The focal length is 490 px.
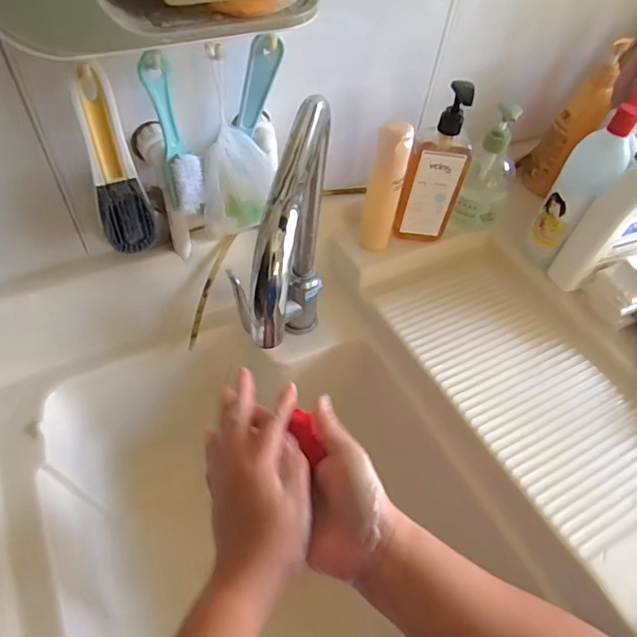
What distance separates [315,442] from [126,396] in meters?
0.331

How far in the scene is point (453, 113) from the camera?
1.772ft

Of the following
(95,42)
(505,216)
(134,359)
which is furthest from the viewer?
(505,216)

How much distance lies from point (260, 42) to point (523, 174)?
511mm

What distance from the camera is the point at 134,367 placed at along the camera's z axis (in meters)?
0.596

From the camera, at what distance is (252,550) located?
0.303 metres

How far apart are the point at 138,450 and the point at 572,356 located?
546 mm

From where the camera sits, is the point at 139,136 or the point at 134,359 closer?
the point at 139,136

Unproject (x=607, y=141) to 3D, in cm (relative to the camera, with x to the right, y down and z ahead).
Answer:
(32.3, -19.8, 54.2)

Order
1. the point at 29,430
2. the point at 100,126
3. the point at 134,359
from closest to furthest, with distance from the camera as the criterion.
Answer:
the point at 100,126, the point at 29,430, the point at 134,359

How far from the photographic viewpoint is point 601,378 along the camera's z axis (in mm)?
569

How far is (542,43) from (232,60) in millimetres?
464

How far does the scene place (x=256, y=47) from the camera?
0.439 metres

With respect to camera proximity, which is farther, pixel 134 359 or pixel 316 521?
pixel 134 359

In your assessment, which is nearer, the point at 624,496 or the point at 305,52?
the point at 624,496

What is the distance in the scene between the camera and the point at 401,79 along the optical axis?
0.602 meters

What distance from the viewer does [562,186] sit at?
1.942ft

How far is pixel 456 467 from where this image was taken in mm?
542

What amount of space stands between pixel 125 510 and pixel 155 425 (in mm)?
106

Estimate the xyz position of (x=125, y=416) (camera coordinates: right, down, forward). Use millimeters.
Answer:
(-237, 120, 596)

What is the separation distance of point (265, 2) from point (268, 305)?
227mm

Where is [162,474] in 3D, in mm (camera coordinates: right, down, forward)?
(-195, 195, 609)

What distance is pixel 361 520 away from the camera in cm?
31.9
